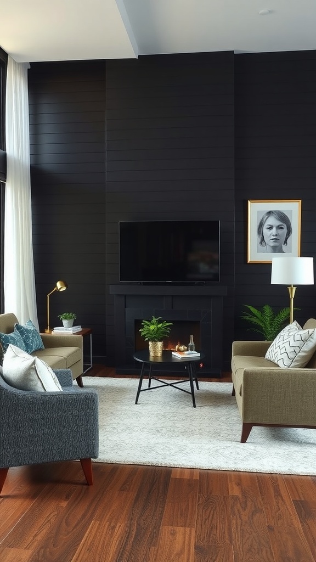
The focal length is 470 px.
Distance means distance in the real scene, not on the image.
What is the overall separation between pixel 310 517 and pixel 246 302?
358cm

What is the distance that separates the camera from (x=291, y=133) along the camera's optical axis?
5773 mm

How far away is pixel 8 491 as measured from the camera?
2.75 meters

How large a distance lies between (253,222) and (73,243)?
7.70 ft

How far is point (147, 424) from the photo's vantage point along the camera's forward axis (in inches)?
150

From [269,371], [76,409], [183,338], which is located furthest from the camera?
[183,338]

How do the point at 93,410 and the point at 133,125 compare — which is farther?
the point at 133,125

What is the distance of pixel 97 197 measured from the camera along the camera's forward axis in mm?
6141

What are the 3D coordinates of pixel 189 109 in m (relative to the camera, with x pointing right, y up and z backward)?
(0.38, 2.08, -5.69)

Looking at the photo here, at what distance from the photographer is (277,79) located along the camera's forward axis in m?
5.79

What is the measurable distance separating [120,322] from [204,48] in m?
3.41

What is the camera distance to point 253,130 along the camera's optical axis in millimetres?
5844

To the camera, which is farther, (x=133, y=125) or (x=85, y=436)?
(x=133, y=125)

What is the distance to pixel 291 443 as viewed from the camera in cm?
342

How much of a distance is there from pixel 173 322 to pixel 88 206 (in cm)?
191

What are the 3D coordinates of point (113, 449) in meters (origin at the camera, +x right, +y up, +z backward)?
(-0.31, -1.19, -3.31)

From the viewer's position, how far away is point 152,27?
5094 mm

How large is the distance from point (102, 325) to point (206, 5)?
12.7 ft

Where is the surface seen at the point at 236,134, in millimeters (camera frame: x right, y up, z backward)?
(985, 1829, -5867)

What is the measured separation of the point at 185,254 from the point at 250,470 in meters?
3.01

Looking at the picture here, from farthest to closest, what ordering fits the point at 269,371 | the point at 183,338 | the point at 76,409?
the point at 183,338
the point at 269,371
the point at 76,409

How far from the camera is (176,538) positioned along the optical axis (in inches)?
89.0

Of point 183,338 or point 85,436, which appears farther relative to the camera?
point 183,338
